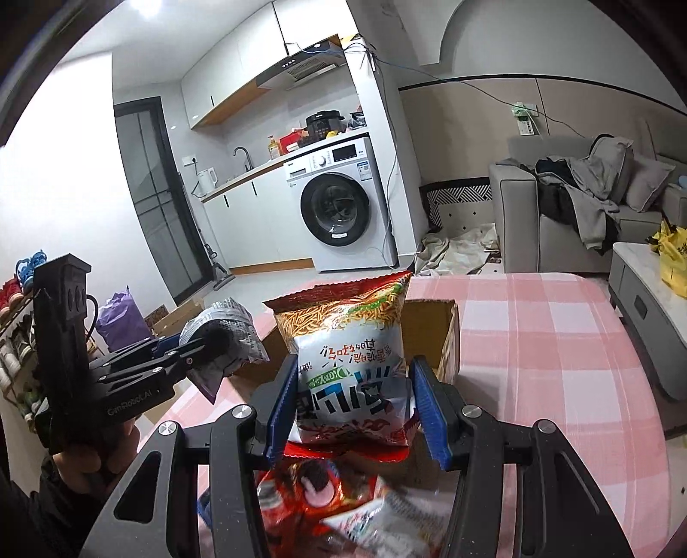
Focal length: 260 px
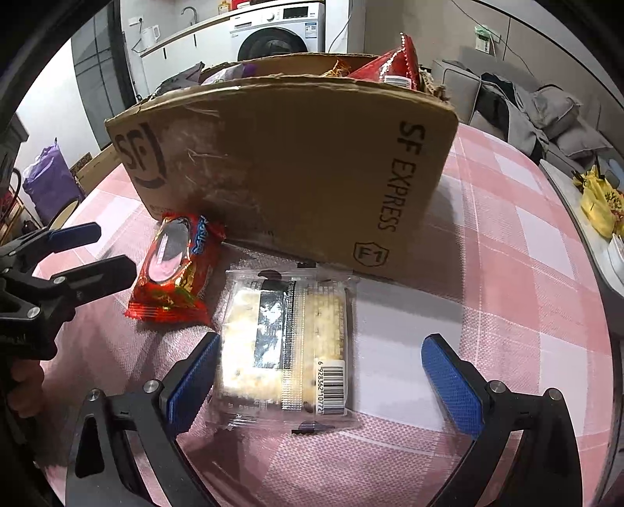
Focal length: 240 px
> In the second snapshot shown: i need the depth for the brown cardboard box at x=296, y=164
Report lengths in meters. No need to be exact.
0.1 m.
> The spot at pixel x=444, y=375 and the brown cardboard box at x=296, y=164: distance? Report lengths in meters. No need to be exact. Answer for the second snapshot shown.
0.1 m.
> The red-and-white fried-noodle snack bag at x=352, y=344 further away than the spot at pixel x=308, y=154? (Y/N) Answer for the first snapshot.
N.
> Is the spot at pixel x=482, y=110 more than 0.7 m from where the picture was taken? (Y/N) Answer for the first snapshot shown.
Y.
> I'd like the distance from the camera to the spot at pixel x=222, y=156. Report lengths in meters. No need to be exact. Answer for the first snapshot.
2.5 m.
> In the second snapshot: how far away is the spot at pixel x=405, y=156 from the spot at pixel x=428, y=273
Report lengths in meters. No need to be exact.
0.1 m.
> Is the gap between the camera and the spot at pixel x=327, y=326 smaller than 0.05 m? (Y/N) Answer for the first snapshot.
N.
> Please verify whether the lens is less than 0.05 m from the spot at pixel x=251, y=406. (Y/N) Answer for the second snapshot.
N.
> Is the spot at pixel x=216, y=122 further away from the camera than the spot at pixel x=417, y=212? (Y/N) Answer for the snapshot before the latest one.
Y.
